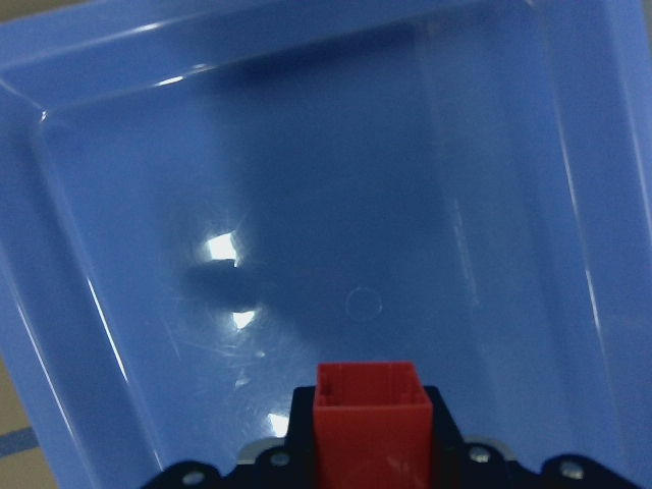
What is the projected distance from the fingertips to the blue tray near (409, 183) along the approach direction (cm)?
That'd be 4.3 centimetres.
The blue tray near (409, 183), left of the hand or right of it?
Should be right.
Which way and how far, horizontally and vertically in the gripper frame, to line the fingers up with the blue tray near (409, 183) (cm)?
Move the gripper 2.1 centimetres to the right and 7.9 centimetres up.
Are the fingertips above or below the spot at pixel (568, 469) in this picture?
The fingertips appear above the spot at pixel (568, 469) in the picture.
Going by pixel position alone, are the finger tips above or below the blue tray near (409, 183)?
The finger tips appear below the blue tray near (409, 183) in the shot.
